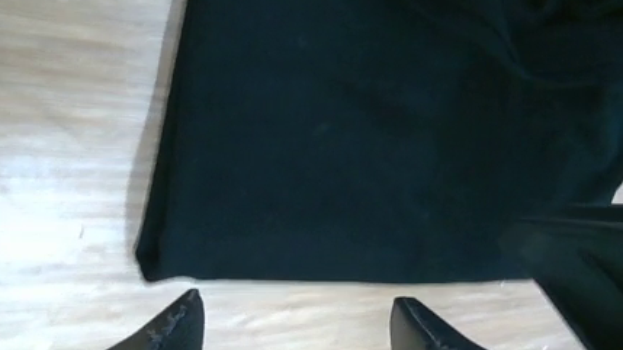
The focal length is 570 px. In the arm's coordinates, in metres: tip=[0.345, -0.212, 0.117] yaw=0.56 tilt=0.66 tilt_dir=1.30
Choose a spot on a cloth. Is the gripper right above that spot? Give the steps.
Cloth: at (420, 64)
Where the gripper would land: (180, 186)
Error right in the picture: about 0.115 m
Error up in the picture: about 0.037 m
Picture right, in the arm's axes = (cos(yaw), sin(yaw)) = (cos(0.56), sin(0.56)) = (0.847, 0.531)
Picture up, in the arm's axes = (-sin(yaw), cos(yaw)) = (-0.531, 0.847)
Move = error right * picture right + error up * picture up = 0.115 * (0.847, 0.531) + 0.037 * (-0.531, 0.847) = (0.078, 0.092) m
Target = tip + move = (0.345, -0.212) + (0.078, 0.092) = (0.423, -0.120) m
Length of the move = sqrt(0.078^2 + 0.092^2) = 0.121 m
Lined up (within 0.02 m)? 0.121 >= 0.02, so no
